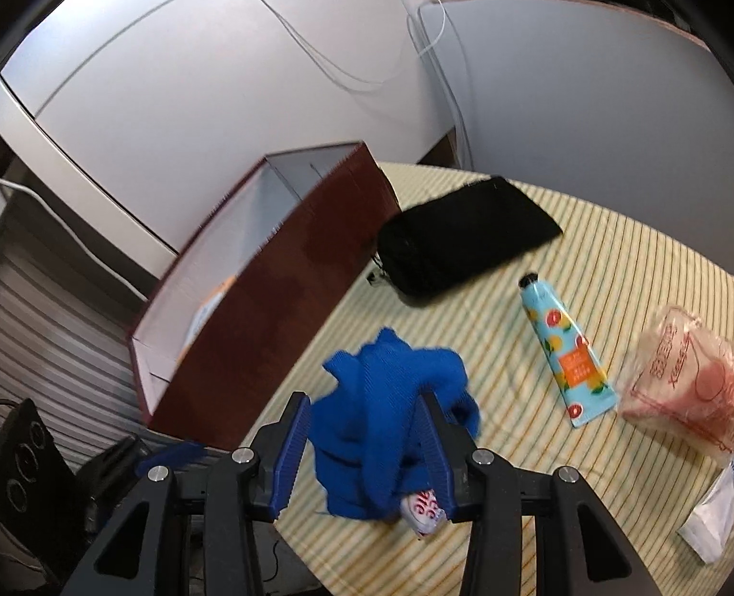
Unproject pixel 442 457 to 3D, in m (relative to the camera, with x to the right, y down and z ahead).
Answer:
(0.022, 0.045, 0.073)

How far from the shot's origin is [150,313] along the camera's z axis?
0.296m

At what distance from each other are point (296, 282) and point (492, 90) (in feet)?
1.869

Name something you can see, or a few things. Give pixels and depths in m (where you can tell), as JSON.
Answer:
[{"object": "white packet", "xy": [715, 513]}, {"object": "pink plastic packet", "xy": [681, 379]}, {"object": "striped tablecloth", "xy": [600, 469]}, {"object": "red-white tube", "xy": [423, 511], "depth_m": 0.139}, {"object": "light blue cream tube", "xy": [563, 350], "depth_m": 0.159}, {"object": "crumpled blue cloth", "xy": [379, 422], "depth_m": 0.142}]

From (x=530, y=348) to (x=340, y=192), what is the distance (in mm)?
194

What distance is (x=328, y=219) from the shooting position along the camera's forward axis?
0.242m

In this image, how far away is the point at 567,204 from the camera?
227mm

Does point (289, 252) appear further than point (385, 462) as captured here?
Yes

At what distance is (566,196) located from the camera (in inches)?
9.15

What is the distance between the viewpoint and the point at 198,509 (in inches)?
2.21

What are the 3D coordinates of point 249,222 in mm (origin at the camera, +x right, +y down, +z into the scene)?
(-159, -105, 369)

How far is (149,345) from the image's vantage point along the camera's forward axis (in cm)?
30.2

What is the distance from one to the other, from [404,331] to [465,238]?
0.092 m

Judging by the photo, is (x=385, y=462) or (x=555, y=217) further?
(x=555, y=217)

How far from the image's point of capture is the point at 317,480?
0.632 feet

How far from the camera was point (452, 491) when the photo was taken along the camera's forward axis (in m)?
0.062

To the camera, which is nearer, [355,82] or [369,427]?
[369,427]

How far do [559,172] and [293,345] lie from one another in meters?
0.637
